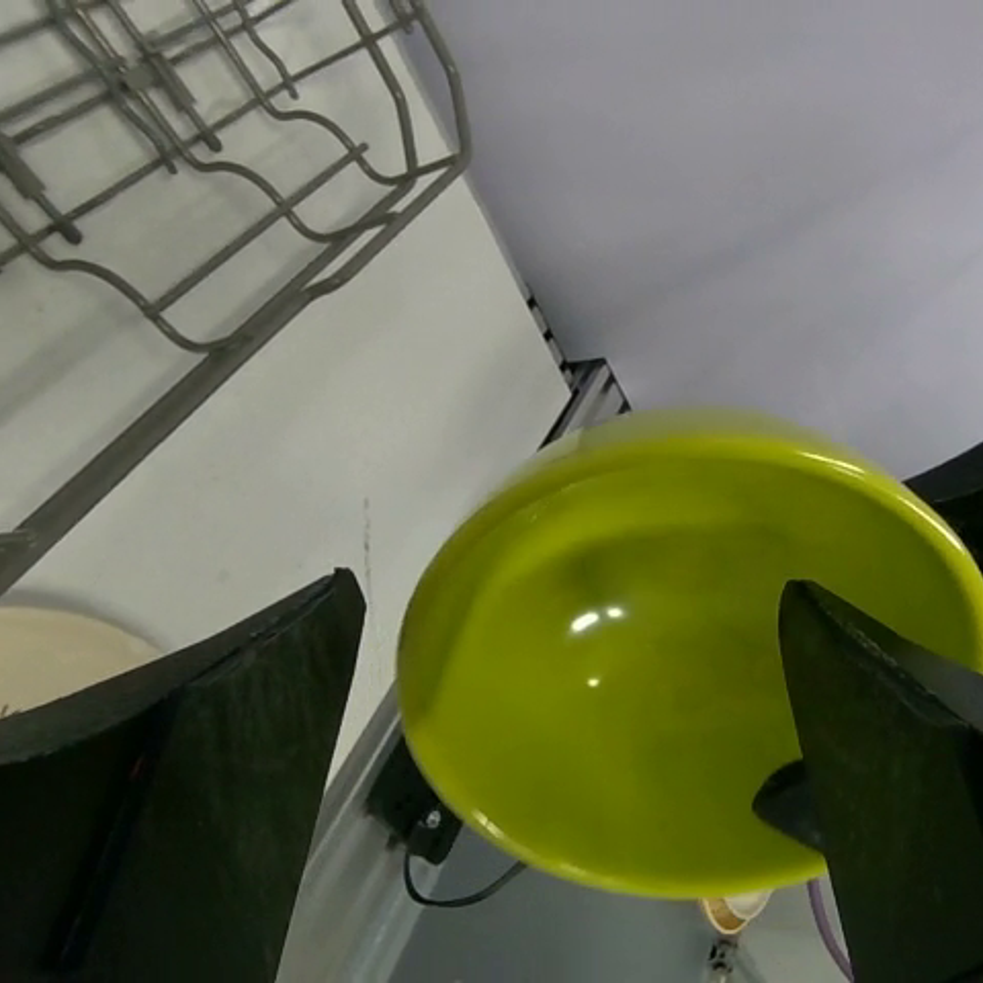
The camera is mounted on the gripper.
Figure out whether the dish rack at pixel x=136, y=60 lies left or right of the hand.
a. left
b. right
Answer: a.
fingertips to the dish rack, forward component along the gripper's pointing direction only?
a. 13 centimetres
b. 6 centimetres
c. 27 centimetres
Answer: c.
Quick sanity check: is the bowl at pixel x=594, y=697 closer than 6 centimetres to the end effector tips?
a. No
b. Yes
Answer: b.
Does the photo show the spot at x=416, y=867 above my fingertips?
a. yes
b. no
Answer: b.
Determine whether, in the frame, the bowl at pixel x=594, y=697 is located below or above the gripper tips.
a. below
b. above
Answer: a.
